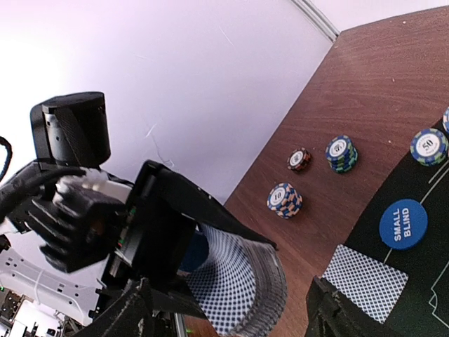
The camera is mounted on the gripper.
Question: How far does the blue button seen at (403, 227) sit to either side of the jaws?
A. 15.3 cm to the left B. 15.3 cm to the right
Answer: B

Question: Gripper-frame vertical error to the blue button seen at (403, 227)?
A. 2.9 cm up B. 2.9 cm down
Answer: B

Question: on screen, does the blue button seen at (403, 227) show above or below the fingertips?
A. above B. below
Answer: A

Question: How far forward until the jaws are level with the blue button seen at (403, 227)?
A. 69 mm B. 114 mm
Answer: A

